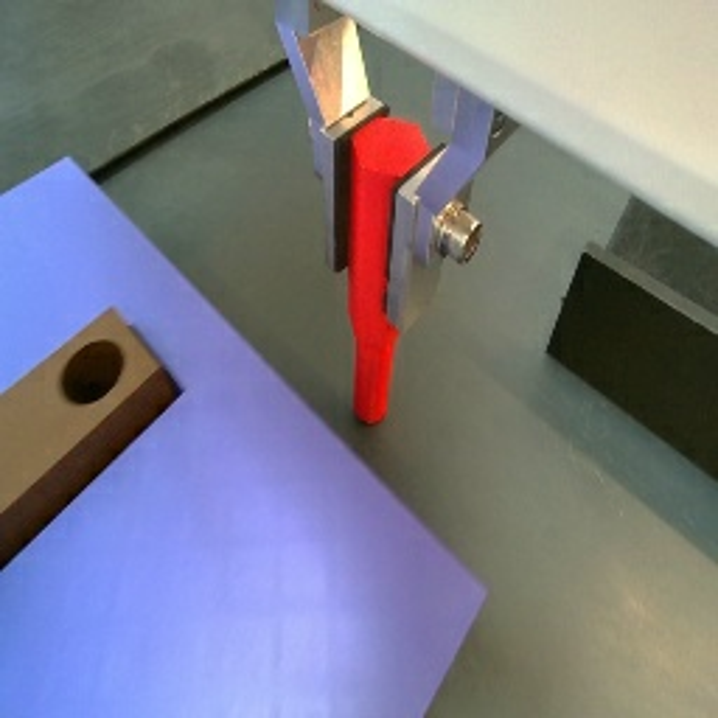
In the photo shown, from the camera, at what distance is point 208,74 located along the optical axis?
1.068ft

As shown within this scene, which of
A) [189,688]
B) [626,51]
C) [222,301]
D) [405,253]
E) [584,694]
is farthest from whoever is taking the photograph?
[222,301]

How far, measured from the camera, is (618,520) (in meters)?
0.173

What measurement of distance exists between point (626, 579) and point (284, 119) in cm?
29.8

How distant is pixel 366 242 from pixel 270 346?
0.323 ft

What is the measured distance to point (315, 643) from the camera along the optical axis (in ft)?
0.342

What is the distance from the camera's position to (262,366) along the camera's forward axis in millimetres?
145

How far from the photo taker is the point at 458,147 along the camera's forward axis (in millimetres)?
99

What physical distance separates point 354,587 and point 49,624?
7.6 cm

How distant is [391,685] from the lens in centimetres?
10.0

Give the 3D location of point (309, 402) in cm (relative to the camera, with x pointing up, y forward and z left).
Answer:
(-1.4, 20.4, 1.9)

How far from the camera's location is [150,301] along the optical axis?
0.161 metres

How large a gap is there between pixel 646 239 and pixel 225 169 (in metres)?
0.252

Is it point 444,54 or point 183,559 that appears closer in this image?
point 444,54

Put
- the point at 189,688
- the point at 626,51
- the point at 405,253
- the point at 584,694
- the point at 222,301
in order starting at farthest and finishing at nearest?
the point at 222,301, the point at 584,694, the point at 405,253, the point at 189,688, the point at 626,51

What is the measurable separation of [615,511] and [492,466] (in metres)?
0.049

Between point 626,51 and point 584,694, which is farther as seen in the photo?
point 584,694

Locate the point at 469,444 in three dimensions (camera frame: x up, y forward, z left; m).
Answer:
(-0.027, 0.191, -0.052)

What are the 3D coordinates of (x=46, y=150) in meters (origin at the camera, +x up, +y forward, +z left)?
(0.099, 0.271, 0.190)

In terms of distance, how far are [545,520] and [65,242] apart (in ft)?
0.694

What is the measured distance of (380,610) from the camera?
108mm

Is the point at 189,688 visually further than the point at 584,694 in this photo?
No

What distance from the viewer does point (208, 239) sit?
10.26 inches
